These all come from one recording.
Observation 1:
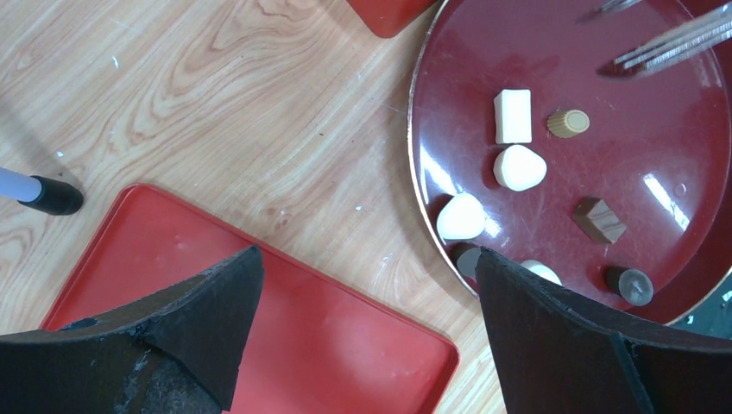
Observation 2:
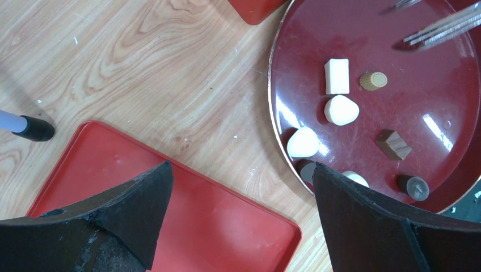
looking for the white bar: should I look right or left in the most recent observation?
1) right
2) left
2) left

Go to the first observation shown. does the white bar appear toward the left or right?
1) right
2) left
2) left

